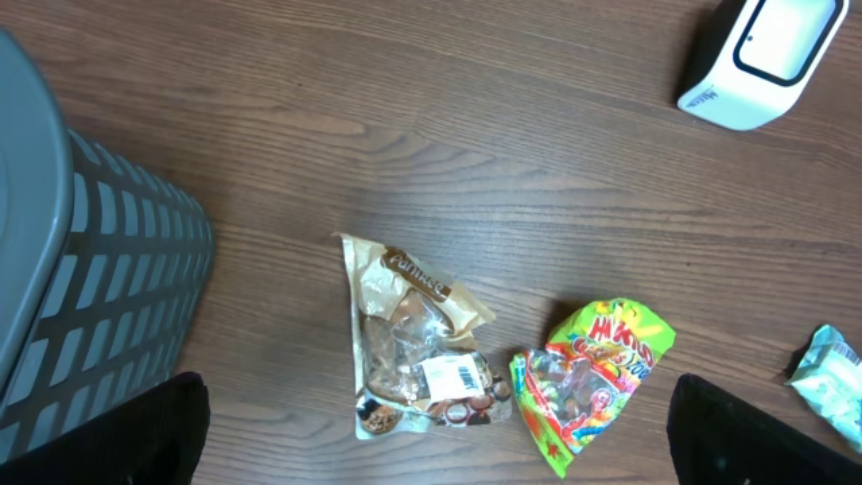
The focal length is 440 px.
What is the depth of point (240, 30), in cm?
41.6
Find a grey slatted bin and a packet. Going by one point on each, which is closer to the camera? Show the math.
Grey slatted bin: pixel (105, 233), depth: about 21.0 cm
Packet: pixel (575, 379), depth: about 40.1 cm
Comparison: 21.0 < 40.1
Closer: grey slatted bin
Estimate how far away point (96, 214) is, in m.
0.201
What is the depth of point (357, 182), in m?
0.425
